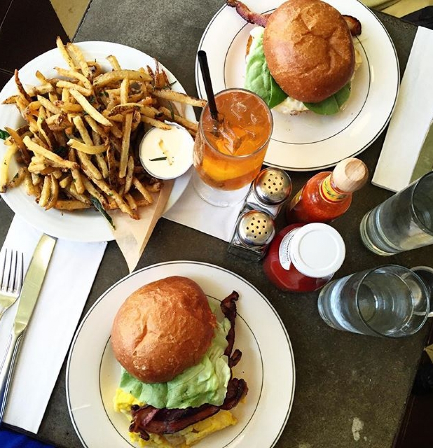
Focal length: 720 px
1. How wide must the gripper open to fit around the black drinking straw? I need it in centimetres.
0.6 centimeters
2. How wide must the gripper open to fit around the french fry seen at (125, 145)? I need it in centimetres.
0.7 centimeters
3. How wide must the gripper open to fit around the brioche bun seen at (163, 329)? I need it in centimetres.
11.0 centimeters
4. How wide must the gripper open to fit around the iced tea glass seen at (231, 146)? I need it in centimetres.
7.2 centimeters
5. Whats the length of the french fry seen at (125, 145)
I need it in centimetres.
6.8 centimeters
